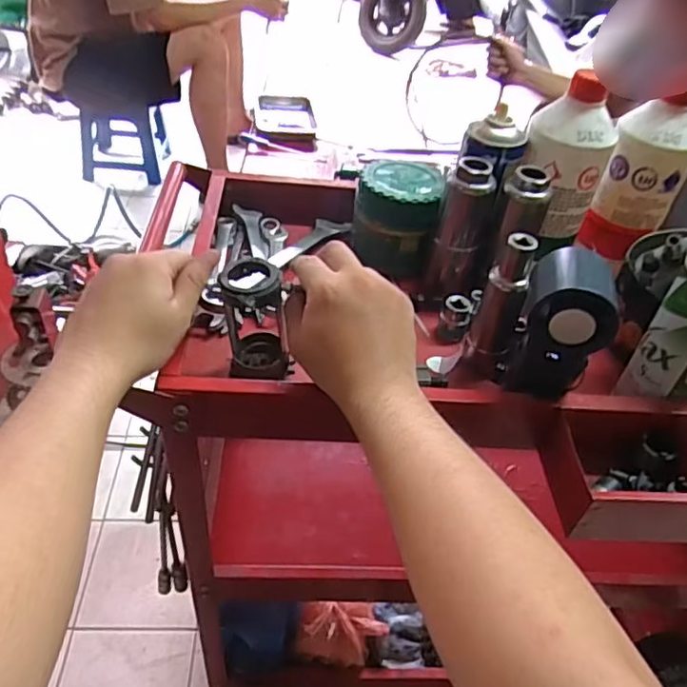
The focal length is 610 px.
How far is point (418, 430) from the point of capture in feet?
1.201

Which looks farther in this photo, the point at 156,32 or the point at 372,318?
the point at 156,32

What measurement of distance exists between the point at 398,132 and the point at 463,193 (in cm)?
188.0

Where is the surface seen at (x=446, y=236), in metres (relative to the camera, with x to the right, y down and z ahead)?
(0.108, -0.112, 0.634)

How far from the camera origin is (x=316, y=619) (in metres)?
0.894

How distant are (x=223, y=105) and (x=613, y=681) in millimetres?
1985

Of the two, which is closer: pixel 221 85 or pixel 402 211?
pixel 402 211

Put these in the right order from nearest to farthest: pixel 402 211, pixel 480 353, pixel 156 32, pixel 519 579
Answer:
pixel 519 579 → pixel 480 353 → pixel 402 211 → pixel 156 32

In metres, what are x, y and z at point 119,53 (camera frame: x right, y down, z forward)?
(-0.719, -0.930, 1.953)

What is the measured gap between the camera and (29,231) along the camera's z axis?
178.2cm

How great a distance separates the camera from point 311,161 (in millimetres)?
2079

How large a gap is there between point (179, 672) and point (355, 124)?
1958 millimetres

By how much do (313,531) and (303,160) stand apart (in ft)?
5.138

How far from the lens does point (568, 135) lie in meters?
0.599

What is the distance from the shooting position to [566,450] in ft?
1.557

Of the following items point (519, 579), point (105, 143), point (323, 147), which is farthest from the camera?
point (105, 143)

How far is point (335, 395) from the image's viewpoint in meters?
0.443

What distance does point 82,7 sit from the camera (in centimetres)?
182.4

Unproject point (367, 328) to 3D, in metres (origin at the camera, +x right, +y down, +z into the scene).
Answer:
(0.018, -0.011, 0.441)

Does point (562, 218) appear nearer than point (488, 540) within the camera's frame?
No

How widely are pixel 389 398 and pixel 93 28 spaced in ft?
6.455

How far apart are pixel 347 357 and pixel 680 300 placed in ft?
0.885

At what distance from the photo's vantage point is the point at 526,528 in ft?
0.964
